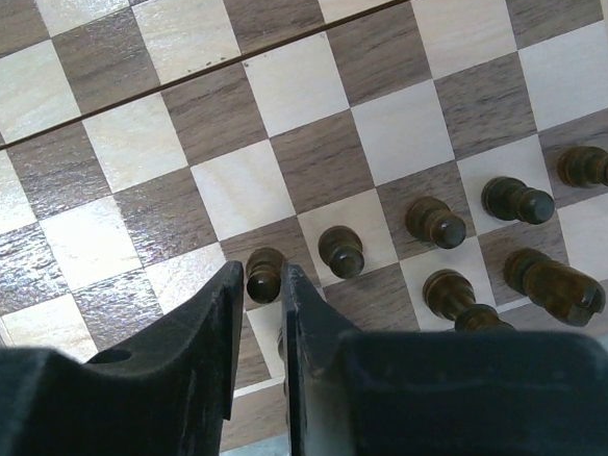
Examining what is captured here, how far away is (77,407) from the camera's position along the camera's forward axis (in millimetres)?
39

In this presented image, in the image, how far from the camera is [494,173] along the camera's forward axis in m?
0.168

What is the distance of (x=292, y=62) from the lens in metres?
0.157

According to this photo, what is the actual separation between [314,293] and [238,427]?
101 millimetres

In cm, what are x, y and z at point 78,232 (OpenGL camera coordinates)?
(-8.5, -0.2, -16.5)

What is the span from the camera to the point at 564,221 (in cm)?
17.3

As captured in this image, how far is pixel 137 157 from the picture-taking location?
16.1cm

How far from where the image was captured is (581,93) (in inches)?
6.44

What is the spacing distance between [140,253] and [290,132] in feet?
0.237

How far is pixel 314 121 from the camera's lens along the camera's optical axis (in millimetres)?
161

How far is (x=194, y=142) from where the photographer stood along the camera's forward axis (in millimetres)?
160

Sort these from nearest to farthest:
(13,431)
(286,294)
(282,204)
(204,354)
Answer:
(13,431) → (204,354) → (286,294) → (282,204)

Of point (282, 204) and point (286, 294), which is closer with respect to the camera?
point (286, 294)

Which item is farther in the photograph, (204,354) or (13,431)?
(204,354)

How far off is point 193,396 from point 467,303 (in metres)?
0.108

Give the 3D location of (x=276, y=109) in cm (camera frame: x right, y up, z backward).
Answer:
(-1.0, 4.2, -16.0)

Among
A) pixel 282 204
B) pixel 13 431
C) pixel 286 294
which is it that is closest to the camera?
pixel 13 431

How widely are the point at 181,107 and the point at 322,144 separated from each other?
0.052 meters

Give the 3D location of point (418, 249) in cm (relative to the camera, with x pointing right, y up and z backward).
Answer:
(4.3, -0.8, -17.3)

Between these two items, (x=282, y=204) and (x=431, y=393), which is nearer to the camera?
(x=431, y=393)

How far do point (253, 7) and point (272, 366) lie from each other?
13.4cm

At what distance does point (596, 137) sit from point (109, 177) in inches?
6.99

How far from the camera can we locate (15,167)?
6.26 inches
